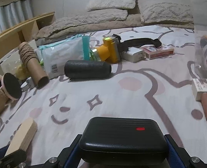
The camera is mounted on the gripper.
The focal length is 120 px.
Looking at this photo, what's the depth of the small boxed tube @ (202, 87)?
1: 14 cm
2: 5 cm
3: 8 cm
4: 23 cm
1
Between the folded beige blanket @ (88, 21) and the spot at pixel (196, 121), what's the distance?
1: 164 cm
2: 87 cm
2
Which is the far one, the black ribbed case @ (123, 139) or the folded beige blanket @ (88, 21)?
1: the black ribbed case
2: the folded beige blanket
2
